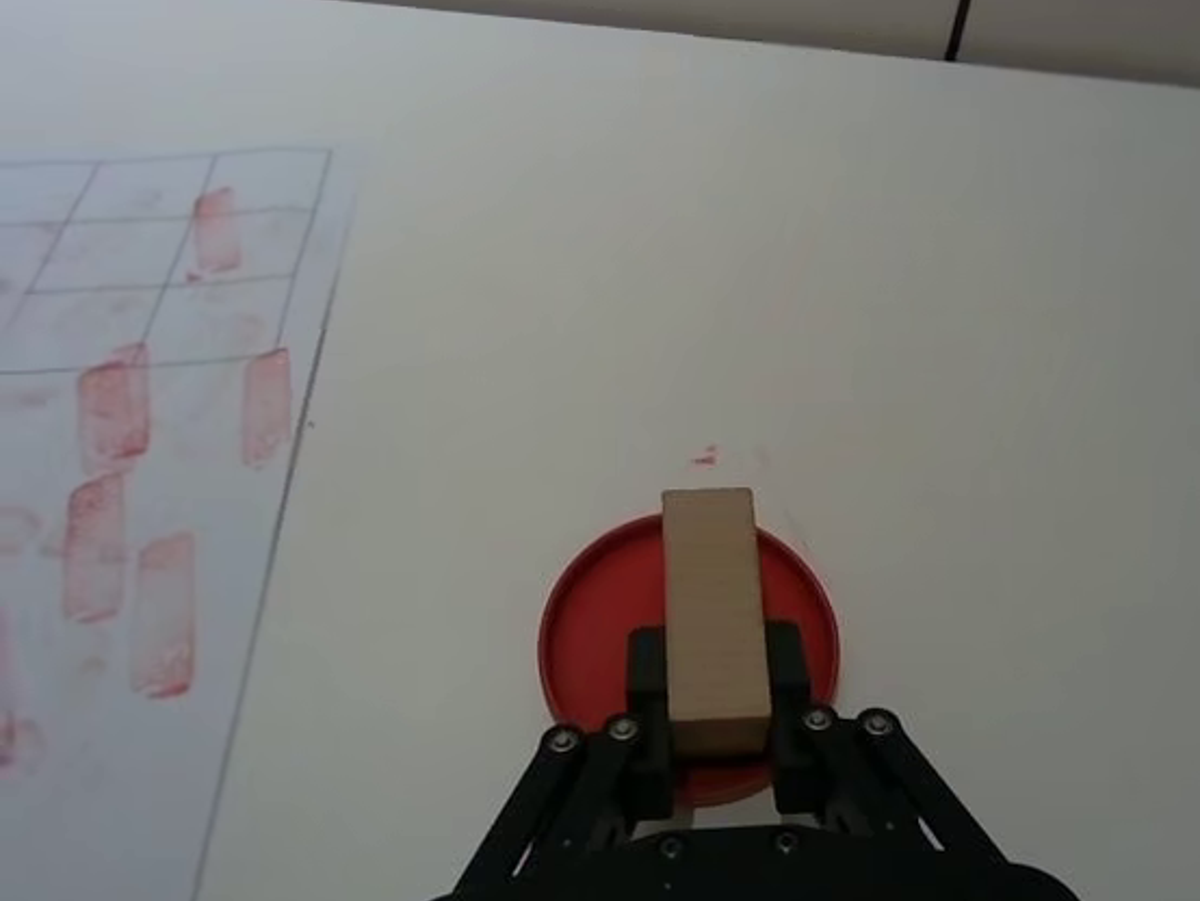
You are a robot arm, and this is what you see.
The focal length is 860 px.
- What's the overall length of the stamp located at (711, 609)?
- ~0.052 m
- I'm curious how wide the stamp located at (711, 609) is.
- ~0.019 m
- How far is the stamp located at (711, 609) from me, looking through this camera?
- ~0.163 m
